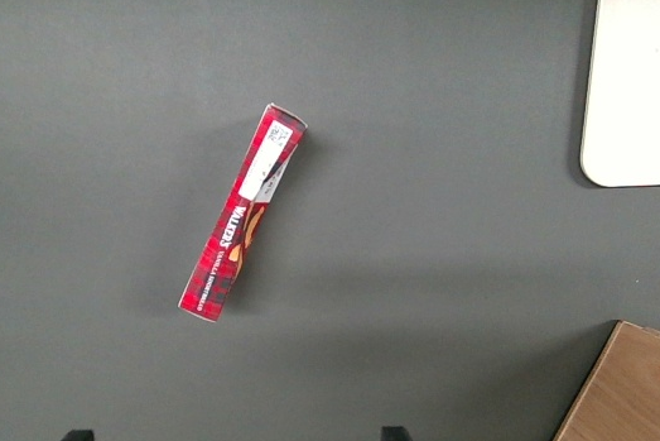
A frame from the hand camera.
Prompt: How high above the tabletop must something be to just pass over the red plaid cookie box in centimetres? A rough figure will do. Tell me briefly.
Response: Its top is 10 centimeters up.

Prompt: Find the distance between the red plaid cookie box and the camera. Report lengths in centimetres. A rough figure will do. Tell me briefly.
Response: Roughly 44 centimeters from the viewpoint.

